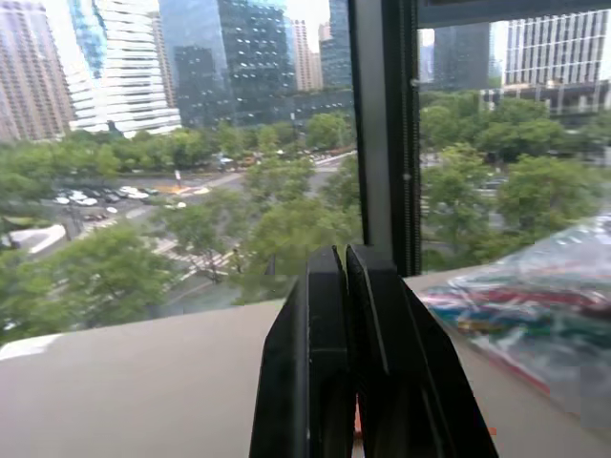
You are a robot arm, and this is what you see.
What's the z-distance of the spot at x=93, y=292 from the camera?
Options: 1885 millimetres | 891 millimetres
891 millimetres
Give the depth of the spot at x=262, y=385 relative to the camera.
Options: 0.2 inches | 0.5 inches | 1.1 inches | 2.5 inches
2.5 inches
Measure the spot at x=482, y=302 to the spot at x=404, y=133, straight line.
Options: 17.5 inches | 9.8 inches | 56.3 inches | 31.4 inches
17.5 inches
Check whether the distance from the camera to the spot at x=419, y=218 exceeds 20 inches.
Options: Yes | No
Yes
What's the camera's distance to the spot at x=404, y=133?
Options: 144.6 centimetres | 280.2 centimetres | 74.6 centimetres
74.6 centimetres
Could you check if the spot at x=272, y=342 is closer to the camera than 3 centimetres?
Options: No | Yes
No
